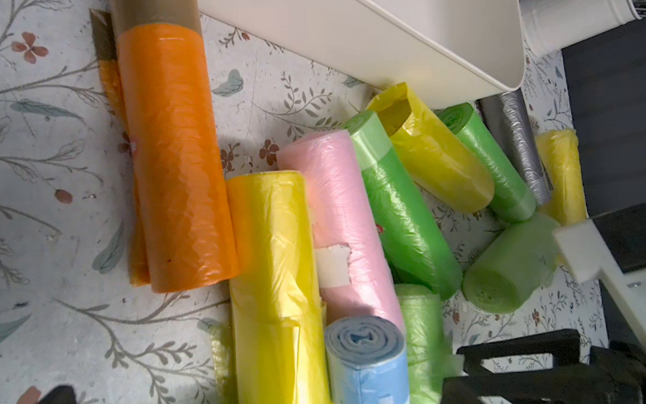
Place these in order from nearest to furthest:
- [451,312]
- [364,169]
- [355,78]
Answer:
[364,169]
[355,78]
[451,312]

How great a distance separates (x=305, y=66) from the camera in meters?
0.28

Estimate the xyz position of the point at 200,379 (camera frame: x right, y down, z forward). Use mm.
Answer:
(-68, 91, 193)

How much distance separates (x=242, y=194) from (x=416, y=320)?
5.83 inches

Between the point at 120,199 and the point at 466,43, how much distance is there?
366mm

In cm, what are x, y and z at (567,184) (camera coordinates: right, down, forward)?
(29.3, -2.1, 51.6)

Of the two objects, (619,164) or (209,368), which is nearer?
(209,368)

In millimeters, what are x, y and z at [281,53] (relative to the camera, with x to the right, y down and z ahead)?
(-32, -102, 266)

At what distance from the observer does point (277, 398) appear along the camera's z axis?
18.0 cm

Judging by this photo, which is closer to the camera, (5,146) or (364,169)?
(5,146)

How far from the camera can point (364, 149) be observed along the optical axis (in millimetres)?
258

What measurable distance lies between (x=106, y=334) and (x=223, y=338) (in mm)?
65

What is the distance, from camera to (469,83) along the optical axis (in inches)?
12.54

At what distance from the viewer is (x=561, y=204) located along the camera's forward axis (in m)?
0.51

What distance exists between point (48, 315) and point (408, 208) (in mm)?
230

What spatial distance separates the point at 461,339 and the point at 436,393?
5.34 inches

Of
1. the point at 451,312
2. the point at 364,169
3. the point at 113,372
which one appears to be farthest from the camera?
the point at 451,312

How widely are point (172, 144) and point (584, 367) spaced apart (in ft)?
0.75

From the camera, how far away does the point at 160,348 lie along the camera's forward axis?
0.18 metres

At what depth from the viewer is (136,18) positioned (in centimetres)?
15.7

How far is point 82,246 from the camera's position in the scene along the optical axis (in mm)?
158

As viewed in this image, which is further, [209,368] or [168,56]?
[209,368]

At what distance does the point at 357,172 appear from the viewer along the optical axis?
234 millimetres
